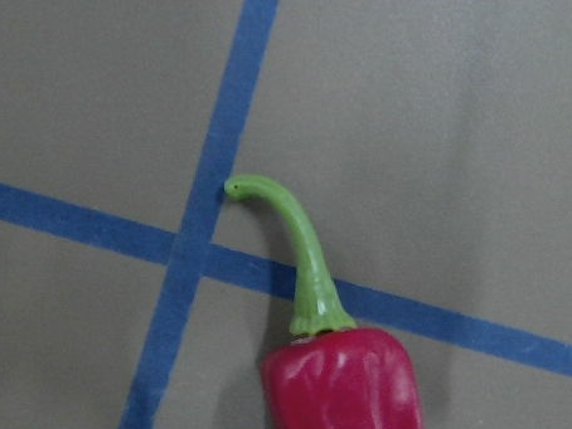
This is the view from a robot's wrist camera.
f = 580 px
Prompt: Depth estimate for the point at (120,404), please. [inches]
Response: 6.7 in

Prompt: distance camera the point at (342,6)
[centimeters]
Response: 17.4 cm

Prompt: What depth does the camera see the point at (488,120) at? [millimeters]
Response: 179 mm

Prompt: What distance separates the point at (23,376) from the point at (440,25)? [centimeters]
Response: 16.0 cm

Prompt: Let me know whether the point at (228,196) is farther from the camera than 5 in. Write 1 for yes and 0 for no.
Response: 1

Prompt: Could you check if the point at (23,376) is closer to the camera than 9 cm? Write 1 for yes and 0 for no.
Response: 0

